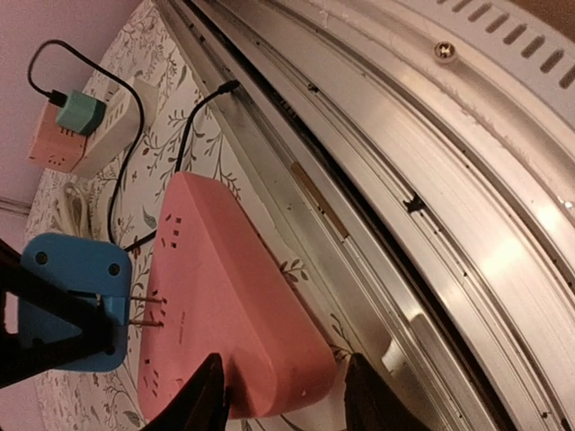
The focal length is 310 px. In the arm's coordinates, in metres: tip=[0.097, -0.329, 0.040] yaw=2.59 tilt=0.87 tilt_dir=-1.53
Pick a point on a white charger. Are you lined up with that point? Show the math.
White charger: at (117, 130)
Spot straight below the gripper: (285, 369)
Gap right in the picture: about -0.205 m
Gap up in the picture: about 0.166 m
Picture right, in the arm's axes = (cos(yaw), sin(yaw)) = (cos(2.59), sin(2.59)) = (-0.852, 0.524)
Picture up, in the arm's axes = (-sin(yaw), cos(yaw)) = (-0.524, -0.852)
Move = gap right * picture right + gap up * picture up = -0.205 * (-0.852, 0.524) + 0.166 * (-0.524, -0.852) = (0.088, -0.249) m
Target = tip + move = (0.097, -0.329) + (0.088, -0.249) = (0.185, -0.578) m
Length of the move = sqrt(0.088^2 + (-0.249)^2) = 0.264 m
Lined up (within 0.02 m)? 0.264 >= 0.02, so no
